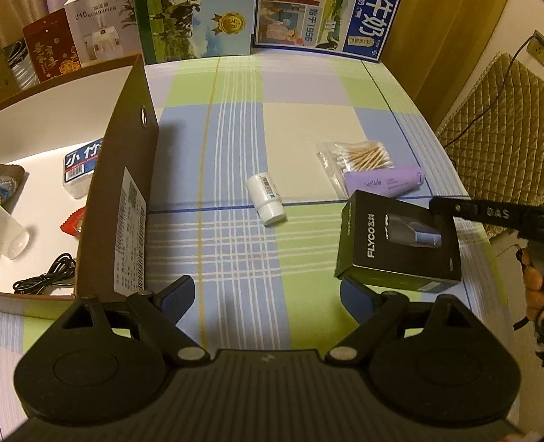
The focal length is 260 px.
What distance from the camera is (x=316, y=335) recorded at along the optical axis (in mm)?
215

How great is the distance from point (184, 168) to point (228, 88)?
0.554ft

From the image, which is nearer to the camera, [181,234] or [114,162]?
[114,162]

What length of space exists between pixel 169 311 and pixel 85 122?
0.300 m

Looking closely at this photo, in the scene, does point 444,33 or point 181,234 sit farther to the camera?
point 444,33

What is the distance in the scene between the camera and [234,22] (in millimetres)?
350

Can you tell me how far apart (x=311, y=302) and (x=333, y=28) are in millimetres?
496

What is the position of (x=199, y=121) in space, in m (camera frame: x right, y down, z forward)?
(-0.098, -0.134, 0.321)

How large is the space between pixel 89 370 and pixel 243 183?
251 millimetres

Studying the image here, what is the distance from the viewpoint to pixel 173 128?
31.2cm

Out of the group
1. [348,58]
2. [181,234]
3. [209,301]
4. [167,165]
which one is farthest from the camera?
[348,58]

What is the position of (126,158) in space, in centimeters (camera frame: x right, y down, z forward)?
(-12.1, -5.2, 18.7)

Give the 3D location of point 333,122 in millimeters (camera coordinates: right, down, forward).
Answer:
(88, -141, 346)

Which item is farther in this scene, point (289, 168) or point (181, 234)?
point (289, 168)

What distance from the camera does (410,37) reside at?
0.491 metres

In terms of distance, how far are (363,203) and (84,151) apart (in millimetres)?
319

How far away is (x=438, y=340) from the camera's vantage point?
5.7 cm

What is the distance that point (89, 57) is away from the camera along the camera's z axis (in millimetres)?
321

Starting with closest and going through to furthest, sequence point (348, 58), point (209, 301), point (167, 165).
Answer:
point (209, 301) → point (167, 165) → point (348, 58)

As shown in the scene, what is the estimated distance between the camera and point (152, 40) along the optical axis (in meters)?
0.340

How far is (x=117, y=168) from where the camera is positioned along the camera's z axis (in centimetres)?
16.6

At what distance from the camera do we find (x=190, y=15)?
0.318 metres

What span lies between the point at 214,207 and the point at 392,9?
51.2cm
